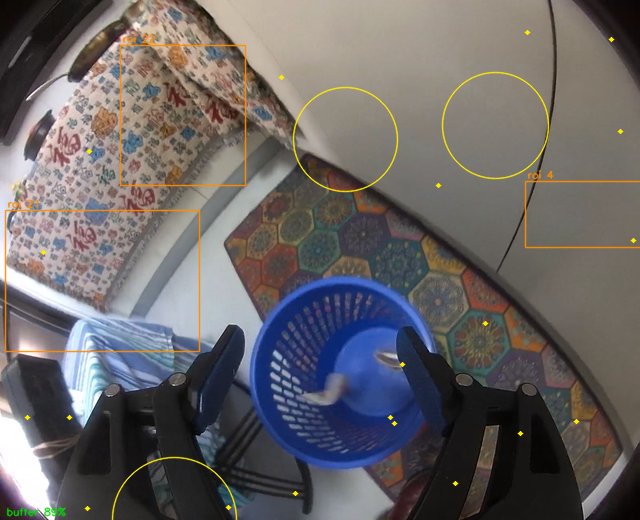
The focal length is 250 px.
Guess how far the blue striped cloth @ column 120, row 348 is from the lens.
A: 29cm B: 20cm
A
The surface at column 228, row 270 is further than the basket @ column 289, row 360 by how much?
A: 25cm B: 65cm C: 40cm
C
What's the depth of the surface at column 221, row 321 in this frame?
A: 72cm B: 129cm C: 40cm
A
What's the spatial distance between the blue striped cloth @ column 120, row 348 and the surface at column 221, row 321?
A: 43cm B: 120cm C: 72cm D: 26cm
A
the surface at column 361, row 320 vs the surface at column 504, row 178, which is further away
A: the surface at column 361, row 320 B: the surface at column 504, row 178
A
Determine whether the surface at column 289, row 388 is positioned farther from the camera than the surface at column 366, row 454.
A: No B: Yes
B
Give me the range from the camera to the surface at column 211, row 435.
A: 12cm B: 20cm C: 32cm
C
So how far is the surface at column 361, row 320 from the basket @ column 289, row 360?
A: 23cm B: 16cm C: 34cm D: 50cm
B
